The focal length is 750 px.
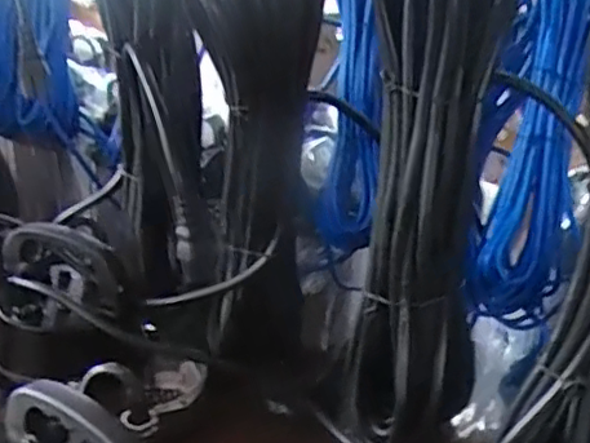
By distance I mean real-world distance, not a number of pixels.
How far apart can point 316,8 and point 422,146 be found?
125 millimetres

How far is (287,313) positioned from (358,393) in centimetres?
9.5

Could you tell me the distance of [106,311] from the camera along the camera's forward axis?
63.1cm

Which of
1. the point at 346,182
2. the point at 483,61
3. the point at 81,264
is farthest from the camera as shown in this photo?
the point at 346,182

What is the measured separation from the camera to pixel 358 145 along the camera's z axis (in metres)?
0.843

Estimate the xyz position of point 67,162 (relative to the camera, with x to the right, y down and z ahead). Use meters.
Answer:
(-0.338, -0.089, 1.163)

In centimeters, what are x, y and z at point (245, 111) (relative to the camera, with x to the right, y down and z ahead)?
(-3.3, -7.6, 52.3)

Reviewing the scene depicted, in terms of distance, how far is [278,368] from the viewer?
996 mm

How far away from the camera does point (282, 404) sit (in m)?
1.031

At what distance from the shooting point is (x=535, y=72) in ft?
2.413

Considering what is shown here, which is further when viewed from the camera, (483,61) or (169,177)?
(169,177)

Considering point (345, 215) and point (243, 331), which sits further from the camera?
point (345, 215)

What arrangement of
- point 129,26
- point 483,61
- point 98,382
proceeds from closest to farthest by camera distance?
point 483,61 → point 98,382 → point 129,26

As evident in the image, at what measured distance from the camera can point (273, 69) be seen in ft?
1.684

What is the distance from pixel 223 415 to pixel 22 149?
508 millimetres

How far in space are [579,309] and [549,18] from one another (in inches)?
15.63

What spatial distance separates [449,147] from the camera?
0.436 meters

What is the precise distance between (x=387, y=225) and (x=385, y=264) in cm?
2.8

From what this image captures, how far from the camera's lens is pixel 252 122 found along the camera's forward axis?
1.746ft

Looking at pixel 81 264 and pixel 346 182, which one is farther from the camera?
pixel 346 182

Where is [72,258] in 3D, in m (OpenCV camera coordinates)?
(-0.188, 0.032, 0.658)

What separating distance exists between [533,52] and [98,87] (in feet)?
2.222

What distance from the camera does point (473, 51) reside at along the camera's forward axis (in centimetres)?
40.8
